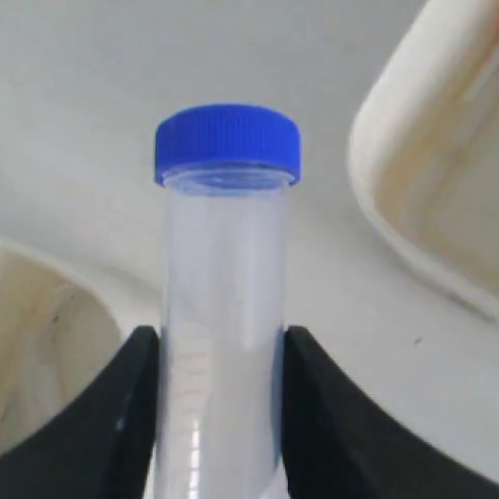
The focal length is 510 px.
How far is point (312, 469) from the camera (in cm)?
6.5
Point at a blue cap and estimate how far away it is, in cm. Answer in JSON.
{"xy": [215, 135], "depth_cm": 9.5}
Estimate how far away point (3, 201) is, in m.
0.462
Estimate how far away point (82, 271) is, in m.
0.416
